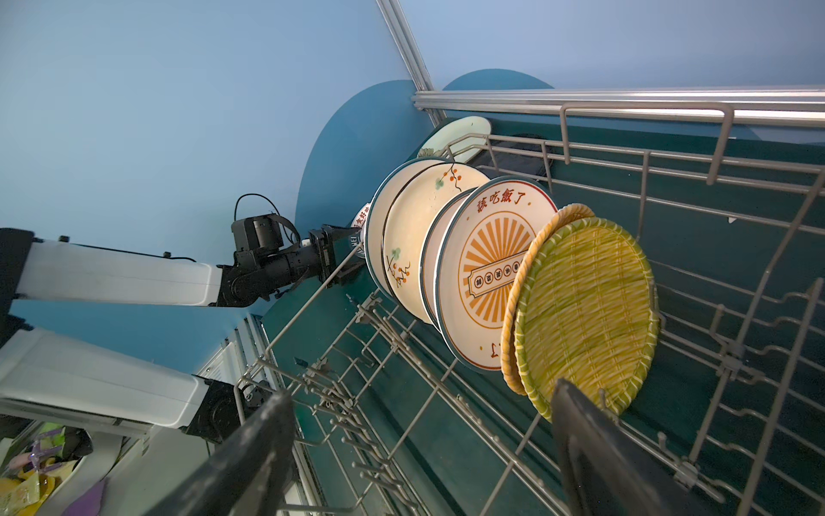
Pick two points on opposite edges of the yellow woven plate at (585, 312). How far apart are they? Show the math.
Physical size ~ 17.5 cm
Edge pixels: (542, 416), (622, 228)
Size in pixels = sqrt((622 - 542)**2 + (416 - 228)**2) = 204 px
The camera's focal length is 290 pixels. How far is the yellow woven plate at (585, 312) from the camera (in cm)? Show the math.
Depth = focal length * physical size / size in pixels = 290 * 17.5 / 204 = 24.9 cm
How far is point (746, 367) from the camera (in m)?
0.251
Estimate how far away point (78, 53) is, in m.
0.442
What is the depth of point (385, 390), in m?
0.432
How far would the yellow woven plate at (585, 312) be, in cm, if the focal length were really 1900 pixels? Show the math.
Depth = focal length * physical size / size in pixels = 1900 * 17.5 / 204 = 163.0 cm
